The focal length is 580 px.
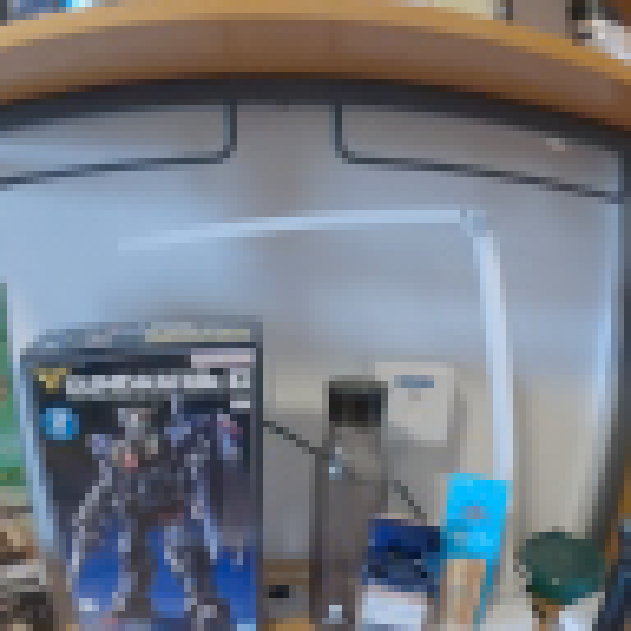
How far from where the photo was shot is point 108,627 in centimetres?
48.2

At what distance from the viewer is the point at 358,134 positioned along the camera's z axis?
59.7 centimetres

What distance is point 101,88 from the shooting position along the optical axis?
0.444 metres

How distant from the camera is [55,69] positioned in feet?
1.220

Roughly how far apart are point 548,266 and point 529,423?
195 millimetres

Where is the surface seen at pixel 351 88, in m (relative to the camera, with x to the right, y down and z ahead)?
(0.037, -0.198, 0.467)

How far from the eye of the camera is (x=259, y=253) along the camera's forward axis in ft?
2.013

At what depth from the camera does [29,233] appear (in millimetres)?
581

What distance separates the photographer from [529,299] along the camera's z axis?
653 millimetres

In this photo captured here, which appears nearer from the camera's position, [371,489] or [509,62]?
[509,62]

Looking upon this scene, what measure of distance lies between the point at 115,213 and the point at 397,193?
11.84 inches

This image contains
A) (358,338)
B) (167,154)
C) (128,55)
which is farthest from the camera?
(358,338)

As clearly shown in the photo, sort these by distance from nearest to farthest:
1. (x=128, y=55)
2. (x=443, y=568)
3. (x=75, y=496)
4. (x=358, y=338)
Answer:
(x=128, y=55) < (x=75, y=496) < (x=443, y=568) < (x=358, y=338)

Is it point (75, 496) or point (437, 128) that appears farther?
point (437, 128)

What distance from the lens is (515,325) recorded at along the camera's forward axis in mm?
656

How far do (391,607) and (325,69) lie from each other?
0.457 meters

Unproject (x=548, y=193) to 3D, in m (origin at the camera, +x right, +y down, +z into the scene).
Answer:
(0.277, -0.160, 0.637)

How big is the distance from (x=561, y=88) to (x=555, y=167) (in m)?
0.230

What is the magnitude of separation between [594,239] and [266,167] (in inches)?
15.67

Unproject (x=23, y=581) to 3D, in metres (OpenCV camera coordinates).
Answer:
(-0.285, 0.249, 0.465)

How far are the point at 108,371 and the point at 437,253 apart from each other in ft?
1.240

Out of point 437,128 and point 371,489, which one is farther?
point 437,128

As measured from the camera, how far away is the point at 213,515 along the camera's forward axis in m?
0.465
